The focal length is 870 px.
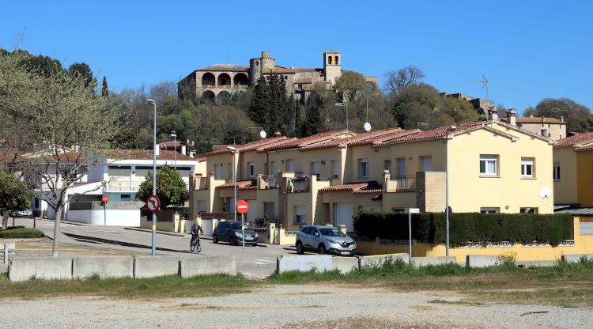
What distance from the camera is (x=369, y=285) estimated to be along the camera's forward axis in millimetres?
26969

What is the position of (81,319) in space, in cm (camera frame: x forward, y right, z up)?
(1805, -444, -319)

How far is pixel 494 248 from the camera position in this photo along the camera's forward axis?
43.0 metres

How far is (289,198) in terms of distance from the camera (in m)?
55.3

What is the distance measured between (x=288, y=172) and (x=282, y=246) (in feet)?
30.1

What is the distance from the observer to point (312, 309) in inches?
786

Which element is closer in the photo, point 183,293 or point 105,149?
point 183,293

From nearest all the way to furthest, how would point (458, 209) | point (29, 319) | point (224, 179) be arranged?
1. point (29, 319)
2. point (458, 209)
3. point (224, 179)

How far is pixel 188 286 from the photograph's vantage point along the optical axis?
987 inches

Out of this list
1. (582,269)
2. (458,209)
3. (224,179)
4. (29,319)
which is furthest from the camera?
(224,179)

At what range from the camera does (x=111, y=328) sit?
16.5 meters

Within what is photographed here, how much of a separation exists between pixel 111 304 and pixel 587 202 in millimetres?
40579

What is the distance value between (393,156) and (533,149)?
784 centimetres

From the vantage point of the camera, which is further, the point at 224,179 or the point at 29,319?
the point at 224,179

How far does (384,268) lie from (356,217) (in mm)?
15648

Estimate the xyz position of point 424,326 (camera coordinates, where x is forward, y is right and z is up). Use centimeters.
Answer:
(1672, 246, -310)

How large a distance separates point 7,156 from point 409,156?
21.6 m

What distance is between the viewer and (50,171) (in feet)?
206

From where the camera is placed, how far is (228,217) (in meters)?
60.5

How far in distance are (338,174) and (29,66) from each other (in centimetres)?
1980

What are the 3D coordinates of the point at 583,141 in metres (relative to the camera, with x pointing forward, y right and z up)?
(55.31, 18.15, 1.43)

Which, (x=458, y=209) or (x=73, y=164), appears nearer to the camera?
(x=73, y=164)

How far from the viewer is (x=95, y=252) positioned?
41875 millimetres
